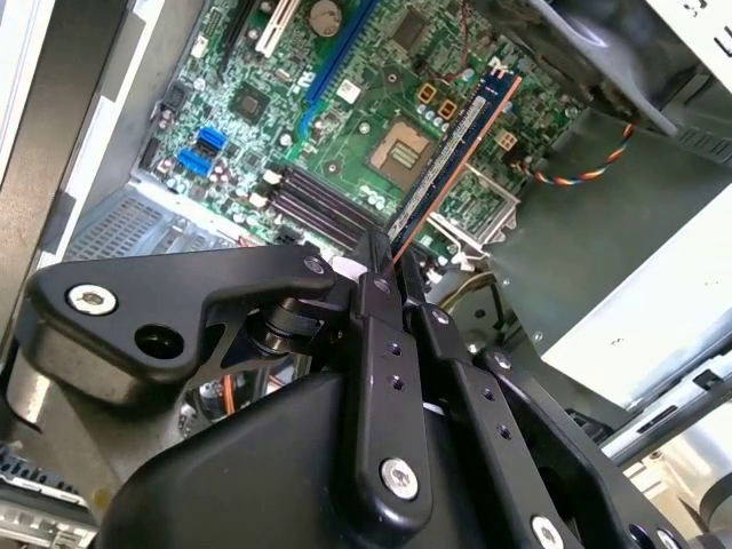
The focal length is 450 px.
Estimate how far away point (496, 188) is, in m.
0.331
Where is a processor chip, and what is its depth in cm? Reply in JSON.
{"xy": [403, 153], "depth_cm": 33.3}
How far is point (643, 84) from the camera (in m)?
0.180
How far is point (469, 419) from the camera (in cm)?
8.3
